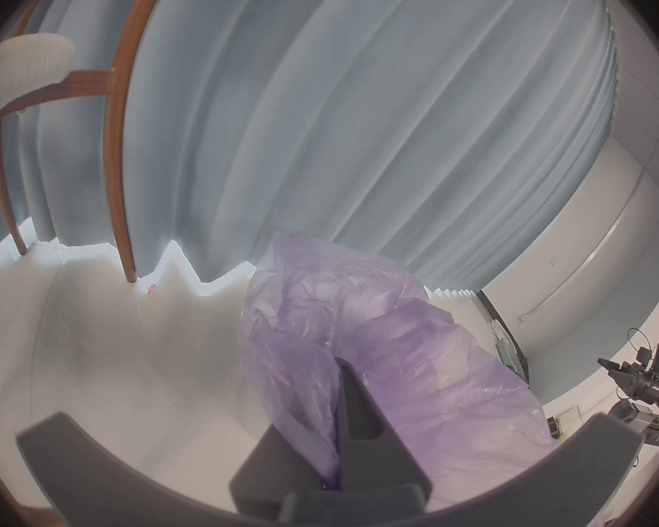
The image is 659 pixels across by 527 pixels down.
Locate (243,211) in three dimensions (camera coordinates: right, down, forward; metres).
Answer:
(-0.160, -0.097, 0.338)

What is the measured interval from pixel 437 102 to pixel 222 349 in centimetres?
67.7

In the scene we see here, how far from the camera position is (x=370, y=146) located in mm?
319

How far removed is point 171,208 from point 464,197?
74.0cm

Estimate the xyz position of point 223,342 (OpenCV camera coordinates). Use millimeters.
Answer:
(-220, 166, 359)

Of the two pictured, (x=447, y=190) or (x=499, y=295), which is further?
(x=499, y=295)

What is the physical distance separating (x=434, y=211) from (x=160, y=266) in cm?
74.8

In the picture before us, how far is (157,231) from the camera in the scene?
0.303 m

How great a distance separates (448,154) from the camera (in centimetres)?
35.2

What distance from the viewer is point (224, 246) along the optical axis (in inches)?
14.30

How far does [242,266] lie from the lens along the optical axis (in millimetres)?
493

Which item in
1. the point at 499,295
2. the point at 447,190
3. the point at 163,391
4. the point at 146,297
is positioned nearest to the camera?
the point at 163,391

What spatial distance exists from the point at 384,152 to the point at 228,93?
27.5 cm

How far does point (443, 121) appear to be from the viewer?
319 mm

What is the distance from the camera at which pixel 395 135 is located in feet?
0.981

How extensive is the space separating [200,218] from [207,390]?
31.4cm

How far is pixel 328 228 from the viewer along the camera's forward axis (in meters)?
0.404

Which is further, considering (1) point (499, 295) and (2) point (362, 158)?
(1) point (499, 295)

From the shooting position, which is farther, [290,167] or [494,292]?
[494,292]

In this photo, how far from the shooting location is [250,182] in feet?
0.976

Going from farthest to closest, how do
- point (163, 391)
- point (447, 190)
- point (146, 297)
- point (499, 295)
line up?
point (499, 295), point (447, 190), point (146, 297), point (163, 391)

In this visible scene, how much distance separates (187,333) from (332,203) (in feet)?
1.291

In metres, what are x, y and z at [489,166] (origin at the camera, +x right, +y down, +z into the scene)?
(0.462, -0.275, 0.428)
